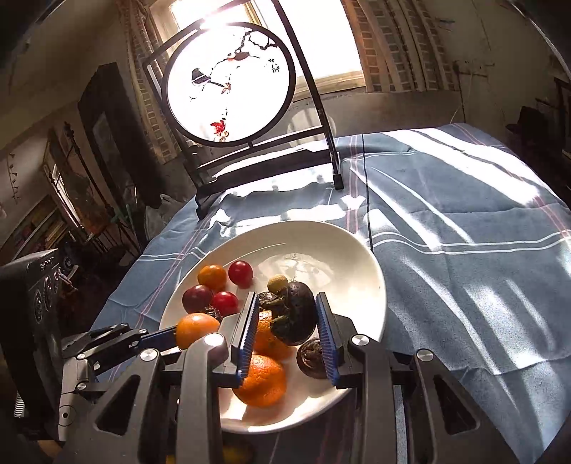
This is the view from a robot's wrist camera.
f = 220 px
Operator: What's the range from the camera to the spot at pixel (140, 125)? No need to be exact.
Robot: 118 centimetres.
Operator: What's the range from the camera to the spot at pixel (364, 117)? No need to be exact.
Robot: 89 centimetres.
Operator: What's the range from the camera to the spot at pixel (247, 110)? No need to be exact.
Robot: 40 centimetres.
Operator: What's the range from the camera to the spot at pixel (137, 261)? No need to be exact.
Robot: 44 centimetres.
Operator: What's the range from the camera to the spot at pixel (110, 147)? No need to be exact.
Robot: 116 centimetres.
